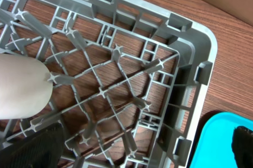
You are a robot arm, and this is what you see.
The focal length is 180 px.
[request] What's the forward offset of the square grey plastic dish rack at pixel (138,82) from the fingertips along the tool axis?
[reply] Approximately 18.0 centimeters.
[request] Is the square grey plastic dish rack at pixel (138,82) leftwards compared to the claw? True or false?
[reply] True.
